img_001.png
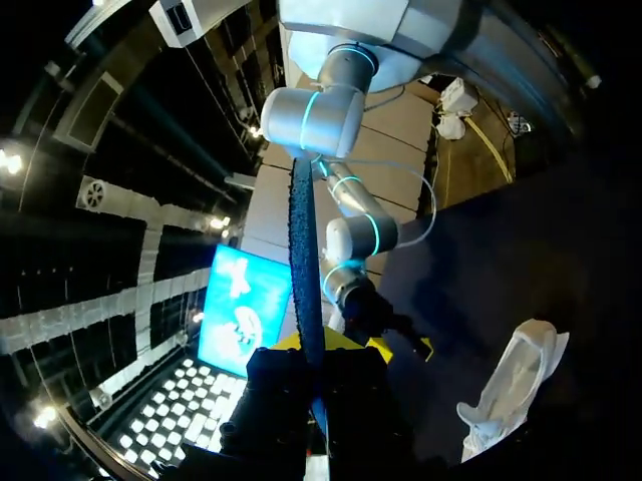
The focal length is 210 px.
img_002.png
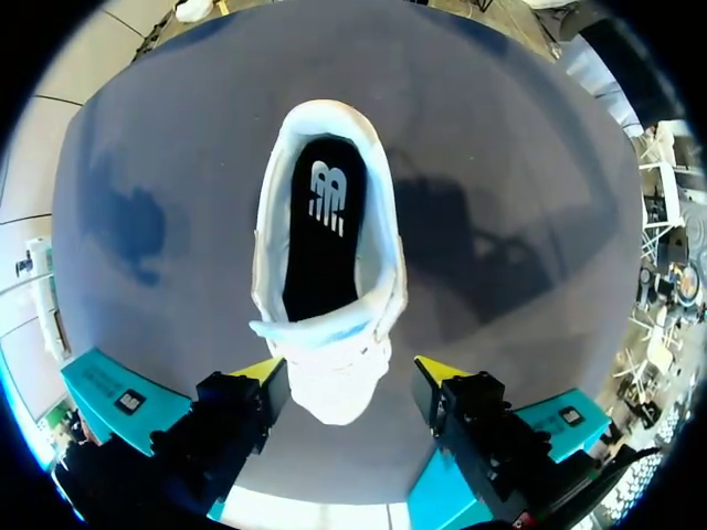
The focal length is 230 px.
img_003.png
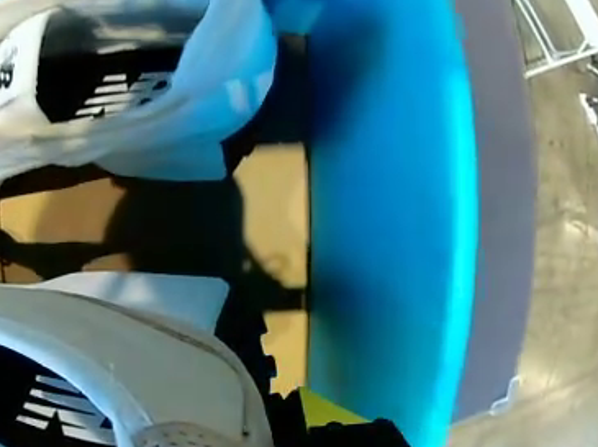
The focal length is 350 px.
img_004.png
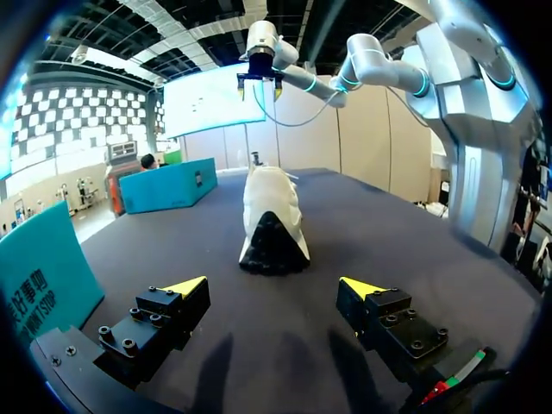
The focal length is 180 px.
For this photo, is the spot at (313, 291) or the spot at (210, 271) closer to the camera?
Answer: the spot at (313, 291)
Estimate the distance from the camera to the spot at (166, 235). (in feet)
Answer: ~1 foot
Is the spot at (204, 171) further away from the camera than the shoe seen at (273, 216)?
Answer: yes
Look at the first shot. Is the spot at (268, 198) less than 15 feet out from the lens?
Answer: yes
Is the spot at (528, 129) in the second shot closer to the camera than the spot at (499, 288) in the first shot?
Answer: yes
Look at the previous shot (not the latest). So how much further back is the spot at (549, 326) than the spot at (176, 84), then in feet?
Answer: ~4 feet
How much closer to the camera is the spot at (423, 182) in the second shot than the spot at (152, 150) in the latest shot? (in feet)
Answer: 15 feet
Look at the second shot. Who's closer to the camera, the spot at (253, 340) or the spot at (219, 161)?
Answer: the spot at (219, 161)
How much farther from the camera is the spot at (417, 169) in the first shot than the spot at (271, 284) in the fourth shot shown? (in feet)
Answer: 7 feet
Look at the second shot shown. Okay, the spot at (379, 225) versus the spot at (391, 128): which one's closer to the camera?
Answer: the spot at (379, 225)
